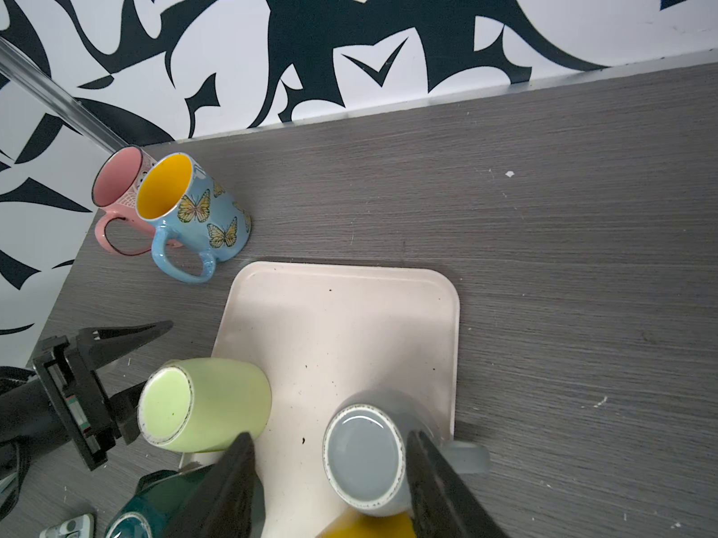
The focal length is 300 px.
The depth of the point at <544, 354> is 27.1 centimeters.
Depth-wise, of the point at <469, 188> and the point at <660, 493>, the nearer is the point at <660, 493>.
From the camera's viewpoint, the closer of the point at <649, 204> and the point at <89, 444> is the point at <89, 444>.
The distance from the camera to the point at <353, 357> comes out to 31.0 centimeters.
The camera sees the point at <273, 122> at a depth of 51.9 centimeters.
